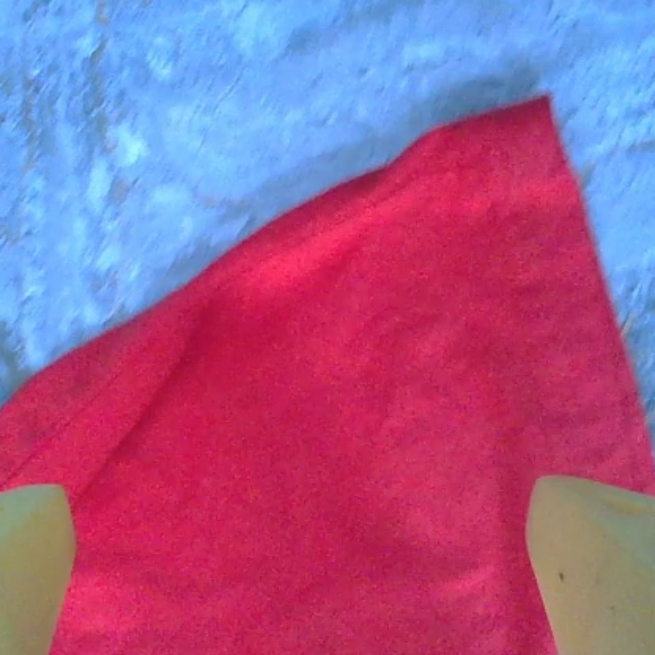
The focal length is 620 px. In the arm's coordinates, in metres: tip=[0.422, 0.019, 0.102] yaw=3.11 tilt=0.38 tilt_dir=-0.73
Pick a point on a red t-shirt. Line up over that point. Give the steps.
Red t-shirt: pixel (418, 372)
Where the gripper would land: (387, 344)
Offset right in the image ~ 0.008 m
Offset up in the image ~ -0.008 m
Image right, in the arm's axes = (cos(yaw), sin(yaw)) = (cos(3.11), sin(3.11)) = (-1.000, 0.032)
Image up, in the arm's axes = (-sin(yaw), cos(yaw)) = (-0.032, -1.000)
Move = offset right * image right + offset up * image up = 0.008 * (-1.000, 0.032) + (-0.008) * (-0.032, -1.000) = (-0.008, 0.008) m
Goal = tip + move = (0.422, 0.019) + (-0.008, 0.008) = (0.414, 0.027) m
Length of the move = sqrt((-0.008)**2 + 0.008**2) = 0.011 m
Already lined up (within 0.02 m)? 0.011 < 0.02, so yes
